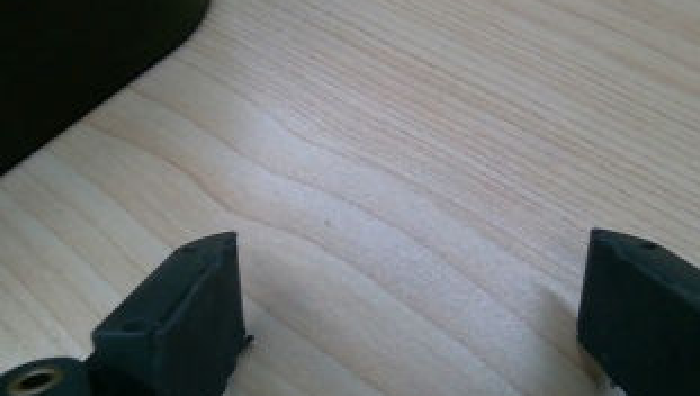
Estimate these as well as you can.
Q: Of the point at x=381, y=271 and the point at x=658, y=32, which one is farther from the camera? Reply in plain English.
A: The point at x=658, y=32 is the more distant one.
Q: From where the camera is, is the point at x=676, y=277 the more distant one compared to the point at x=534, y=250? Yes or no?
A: no
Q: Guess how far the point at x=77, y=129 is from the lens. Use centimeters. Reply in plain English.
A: Close to 13.6 cm.
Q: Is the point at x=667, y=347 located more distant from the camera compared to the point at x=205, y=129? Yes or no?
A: no
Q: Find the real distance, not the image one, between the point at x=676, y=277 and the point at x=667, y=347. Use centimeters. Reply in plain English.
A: Best guess: 1.0 cm.
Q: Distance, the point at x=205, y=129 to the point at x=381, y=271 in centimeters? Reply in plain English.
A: Just about 6.3 cm.
